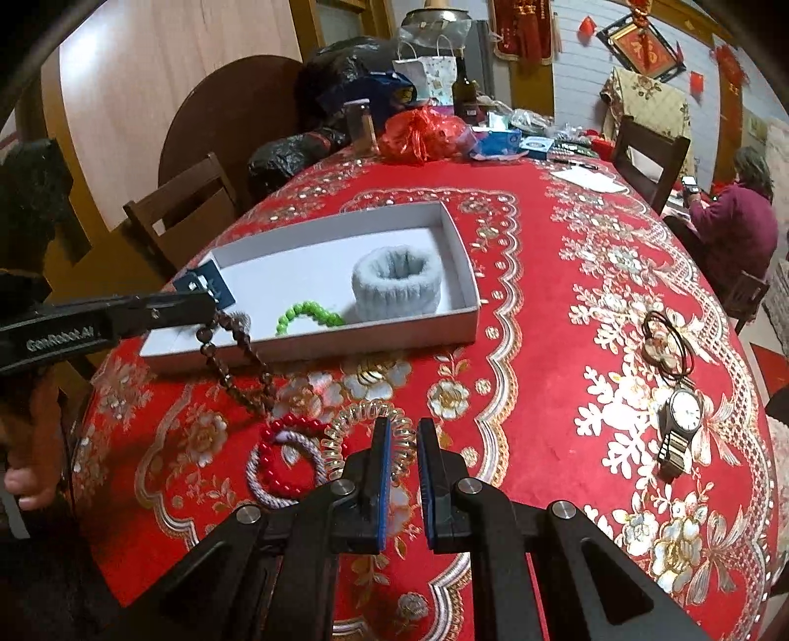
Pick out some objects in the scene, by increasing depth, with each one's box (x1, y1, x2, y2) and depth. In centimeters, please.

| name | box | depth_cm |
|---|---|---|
| gray braided hair tie | [246, 430, 327, 509] | 19.0 |
| red bead bracelet | [251, 413, 327, 507] | 19.5 |
| light gray fabric scrunchie | [352, 246, 442, 321] | 21.5 |
| green bead bracelet | [276, 301, 345, 336] | 26.3 |
| white cardboard box | [141, 202, 480, 373] | 35.2 |
| red plastic bag | [379, 107, 476, 165] | 58.1 |
| brown wooden chair | [124, 153, 237, 276] | 76.0 |
| red plastic bag | [591, 138, 614, 162] | 95.4 |

